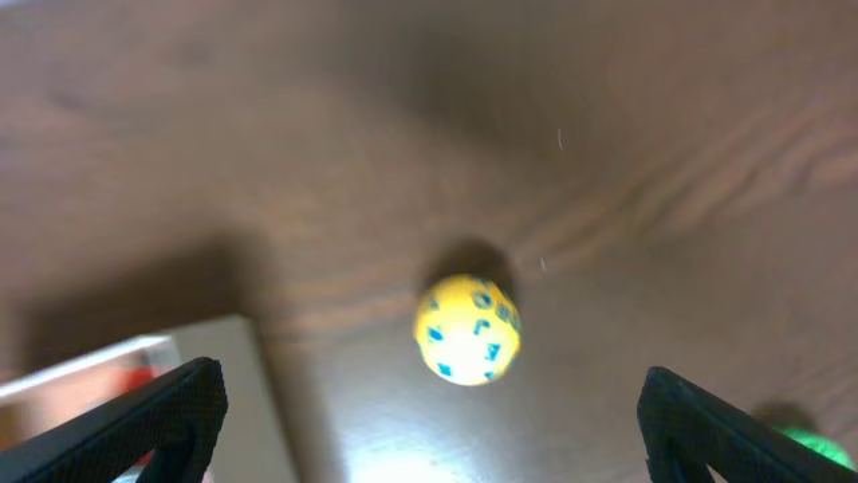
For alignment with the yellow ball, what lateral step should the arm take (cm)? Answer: Right 2.2 cm
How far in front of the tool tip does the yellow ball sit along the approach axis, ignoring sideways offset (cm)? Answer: About 13.4 cm
